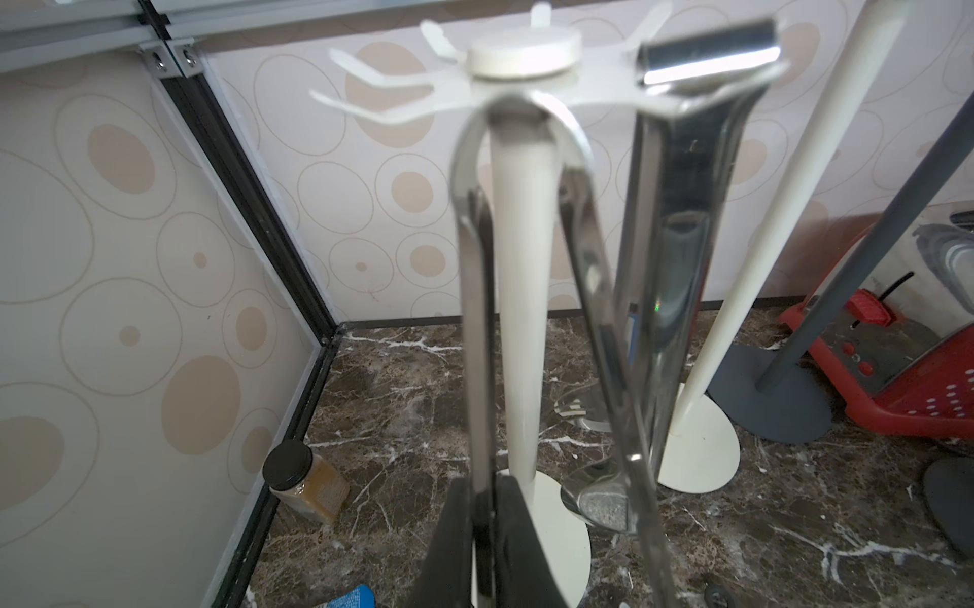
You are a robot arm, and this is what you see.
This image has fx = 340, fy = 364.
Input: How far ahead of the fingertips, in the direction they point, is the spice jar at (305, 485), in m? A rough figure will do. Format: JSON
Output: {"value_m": 0.16}
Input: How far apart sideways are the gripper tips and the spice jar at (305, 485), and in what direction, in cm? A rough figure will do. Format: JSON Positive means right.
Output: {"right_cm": -17}
